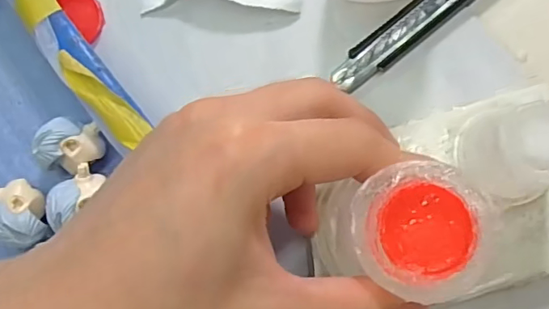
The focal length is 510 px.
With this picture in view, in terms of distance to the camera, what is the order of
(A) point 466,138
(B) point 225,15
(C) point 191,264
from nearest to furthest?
(C) point 191,264, (A) point 466,138, (B) point 225,15

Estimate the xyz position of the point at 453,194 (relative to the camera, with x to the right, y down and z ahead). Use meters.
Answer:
(0.050, 0.011, 0.143)

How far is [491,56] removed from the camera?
0.22 m

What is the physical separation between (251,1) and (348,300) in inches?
5.23

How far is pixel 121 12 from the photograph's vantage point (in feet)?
0.75

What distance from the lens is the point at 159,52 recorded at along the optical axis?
224 mm

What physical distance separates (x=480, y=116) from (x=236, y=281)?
125 millimetres

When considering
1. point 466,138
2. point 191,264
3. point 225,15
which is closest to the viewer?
point 191,264

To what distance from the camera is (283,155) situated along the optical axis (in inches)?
5.20

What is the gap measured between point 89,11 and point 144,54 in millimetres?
33

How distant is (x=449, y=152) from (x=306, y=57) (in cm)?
7.1

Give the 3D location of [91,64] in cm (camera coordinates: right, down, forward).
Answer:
(-7.2, -3.6, 19.5)

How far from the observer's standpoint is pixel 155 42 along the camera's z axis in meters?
0.23

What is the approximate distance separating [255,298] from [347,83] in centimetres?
11.0

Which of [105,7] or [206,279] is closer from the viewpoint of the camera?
[206,279]

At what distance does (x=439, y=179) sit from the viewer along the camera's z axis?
0.14 meters

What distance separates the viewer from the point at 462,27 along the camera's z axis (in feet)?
0.71

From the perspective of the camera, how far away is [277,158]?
13.1 centimetres

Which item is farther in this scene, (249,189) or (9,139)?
(9,139)

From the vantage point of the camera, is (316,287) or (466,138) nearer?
(316,287)

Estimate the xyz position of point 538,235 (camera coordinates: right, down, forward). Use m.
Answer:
(0.100, 0.031, 0.198)

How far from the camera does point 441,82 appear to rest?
0.22 m

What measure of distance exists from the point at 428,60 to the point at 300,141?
4.26 inches
